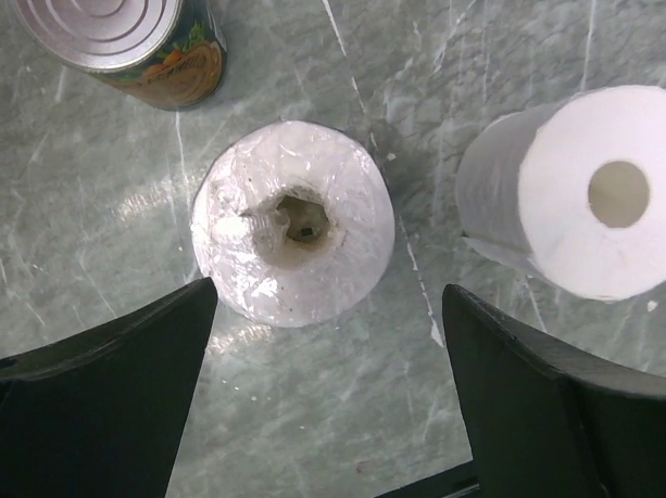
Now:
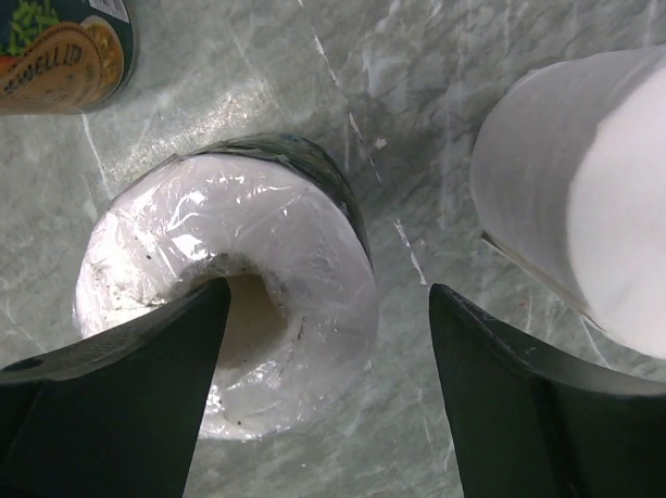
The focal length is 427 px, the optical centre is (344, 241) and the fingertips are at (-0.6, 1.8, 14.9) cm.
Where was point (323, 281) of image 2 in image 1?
[363, 208]
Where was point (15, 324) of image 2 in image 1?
[84, 272]
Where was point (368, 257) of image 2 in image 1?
[391, 201]
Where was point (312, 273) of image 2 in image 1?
[356, 202]
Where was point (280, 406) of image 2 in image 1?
[322, 297]
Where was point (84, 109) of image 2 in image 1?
[182, 106]
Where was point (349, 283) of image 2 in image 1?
[378, 212]
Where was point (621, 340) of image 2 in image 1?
[556, 279]
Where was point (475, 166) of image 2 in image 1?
[459, 178]
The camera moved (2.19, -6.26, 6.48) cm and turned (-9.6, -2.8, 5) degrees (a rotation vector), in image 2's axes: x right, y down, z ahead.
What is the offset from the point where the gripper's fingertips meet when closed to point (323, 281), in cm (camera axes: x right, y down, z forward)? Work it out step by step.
Match in image 1: (363, 208)
Lens distortion: small
Corrected for the turn = (363, 208) rotated by (9.6, 2.8, -5) degrees = (379, 132)
Parallax in y = 132 - 281 = -149 px
Pixels from centre = 132 - 241 = -109 px
Depth = (focal length × move down - pixels from centre × move ahead) / parallax = (427 × (-6.26) - (-109) × 6.48) / (-149) = (-2673.02 - (-706.32)) / (-149) = -1966.7 / (-149) = 13.2 cm
Right of the camera = (x - centre x) × depth / focal length = (323 - 344) × 13.2 / 427 = -0.6 cm
Down from the camera = (y - centre y) × depth / focal length = (281 - 241) × 13.2 / 427 = 1.2 cm
From the fingertips = (right, down, depth) - fingertips = (-0.6, 1.2, 13.2) - (-0.6, 1.8, 14.9) = (0.0, -0.6, -1.7) cm
Between the fingers? maybe
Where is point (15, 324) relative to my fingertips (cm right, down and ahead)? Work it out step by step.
Match in image 1: (84, 272)
Lens distortion: small
Corrected for the turn = (84, 272) rotated by (9.6, 2.8, -5) degrees = (113, 222)
Parallax in y = 222 - 324 = -102 px
Pixels from centre = 222 - 241 = -19 px
Depth = (focal length × move down - pixels from centre × move ahead) / parallax = (427 × (-6.26) - (-19) × 6.48) / (-102) = (-2673.02 - (-123.12)) / (-102) = -2549.9 / (-102) = 25.0 cm
Right of the camera ≈ -19.5 cm
Down from the camera ≈ 5.0 cm
From the fingertips = (right, down, depth) - fingertips = (-19.5, 5.0, 25.0) - (-0.6, 1.8, 14.9) = (-18.9, 3.2, 10.1) cm
Between the fingers? no
